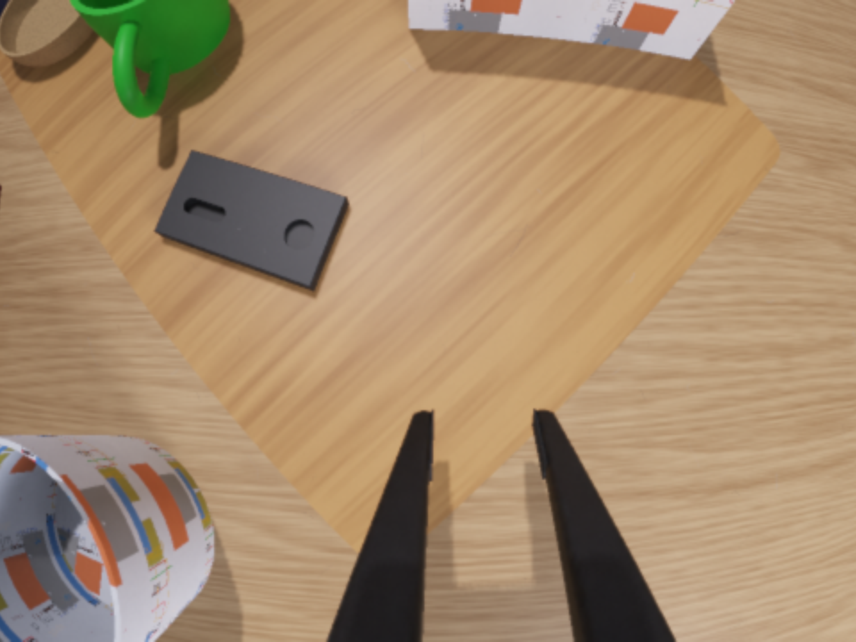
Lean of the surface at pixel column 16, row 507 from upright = 3 degrees
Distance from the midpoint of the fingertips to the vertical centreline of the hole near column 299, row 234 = 10.0 cm
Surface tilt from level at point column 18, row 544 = 87 degrees
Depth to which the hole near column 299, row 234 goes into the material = 0.4 cm
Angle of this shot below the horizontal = 82 degrees
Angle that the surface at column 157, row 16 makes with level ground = 88 degrees
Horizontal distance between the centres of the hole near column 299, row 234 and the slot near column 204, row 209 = 4.6 cm
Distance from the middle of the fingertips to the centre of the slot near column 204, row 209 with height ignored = 14.2 cm
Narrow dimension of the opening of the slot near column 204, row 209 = 0.7 cm
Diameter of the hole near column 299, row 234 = 1.3 cm
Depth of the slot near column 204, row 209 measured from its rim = 0.7 cm
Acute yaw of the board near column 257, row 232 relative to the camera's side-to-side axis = 19 degrees
